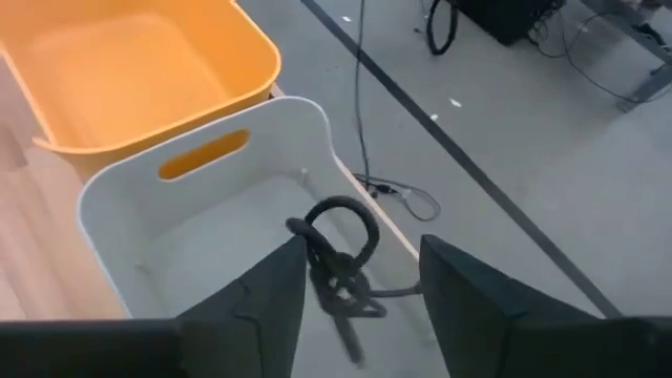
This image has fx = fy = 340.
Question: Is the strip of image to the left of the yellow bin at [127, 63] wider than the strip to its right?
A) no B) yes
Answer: A)

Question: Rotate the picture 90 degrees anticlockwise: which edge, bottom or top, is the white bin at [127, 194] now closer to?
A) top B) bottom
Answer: B)

